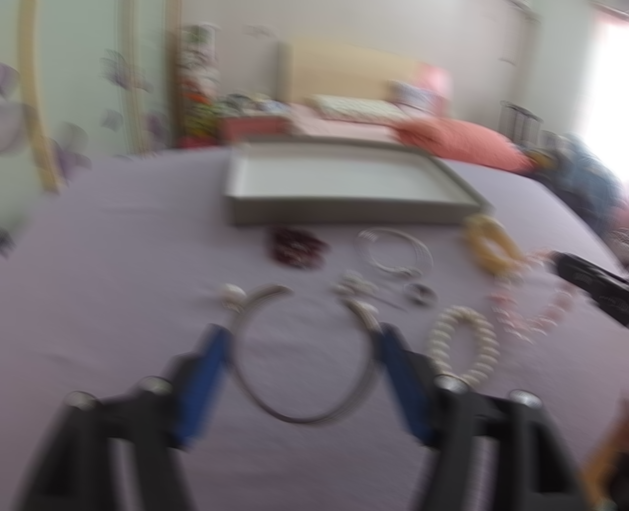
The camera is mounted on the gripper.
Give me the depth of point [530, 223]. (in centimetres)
Approximately 38.3 cm.
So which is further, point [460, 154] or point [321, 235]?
That would be point [460, 154].
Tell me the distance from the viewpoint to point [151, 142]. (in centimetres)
It's roughly 138.7 cm from the lens.
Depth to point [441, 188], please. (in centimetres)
I'd say 40.8 cm.
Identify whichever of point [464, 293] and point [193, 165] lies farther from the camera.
It would be point [193, 165].
